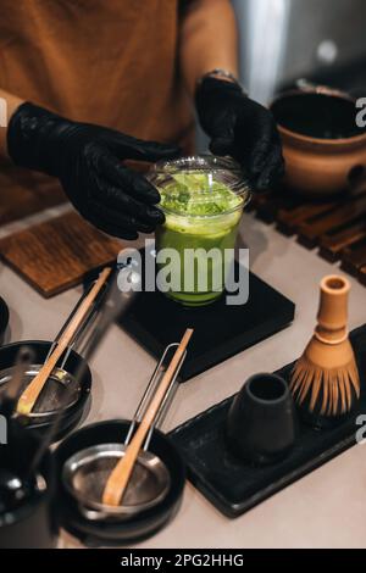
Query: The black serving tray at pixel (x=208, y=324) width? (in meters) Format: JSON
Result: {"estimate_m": 0.151}
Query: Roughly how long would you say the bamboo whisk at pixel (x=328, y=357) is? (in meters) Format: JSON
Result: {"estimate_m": 0.111}
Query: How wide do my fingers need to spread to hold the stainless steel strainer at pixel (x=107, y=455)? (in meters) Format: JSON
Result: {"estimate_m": 0.067}
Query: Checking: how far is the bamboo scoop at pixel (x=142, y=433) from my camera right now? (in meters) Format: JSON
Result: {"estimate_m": 0.895}
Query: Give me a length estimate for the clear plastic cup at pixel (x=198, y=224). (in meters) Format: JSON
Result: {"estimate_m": 0.132}
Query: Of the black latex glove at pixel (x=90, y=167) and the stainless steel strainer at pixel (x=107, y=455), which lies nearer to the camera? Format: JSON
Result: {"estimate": "stainless steel strainer"}
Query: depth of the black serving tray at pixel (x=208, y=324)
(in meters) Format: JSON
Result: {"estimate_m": 1.040}
